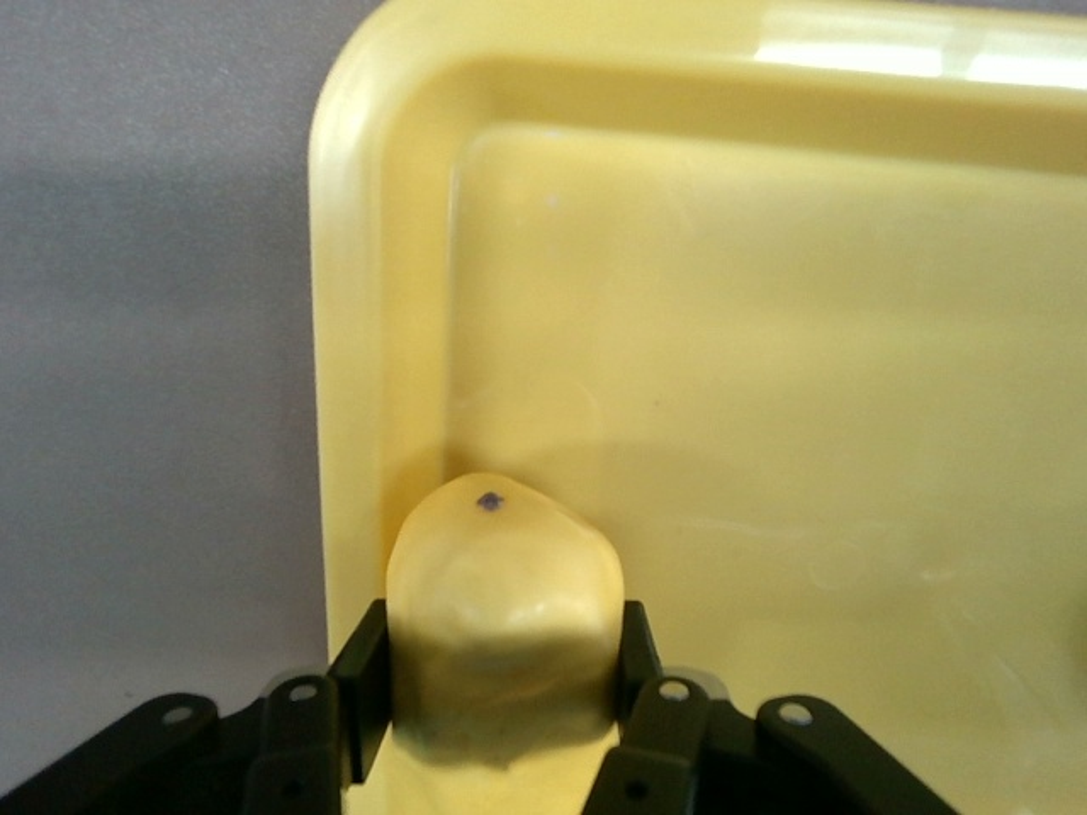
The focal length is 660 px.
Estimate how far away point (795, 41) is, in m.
0.129
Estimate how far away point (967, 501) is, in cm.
18.2
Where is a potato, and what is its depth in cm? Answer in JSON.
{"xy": [503, 625], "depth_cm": 13.1}
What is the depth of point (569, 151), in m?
0.157
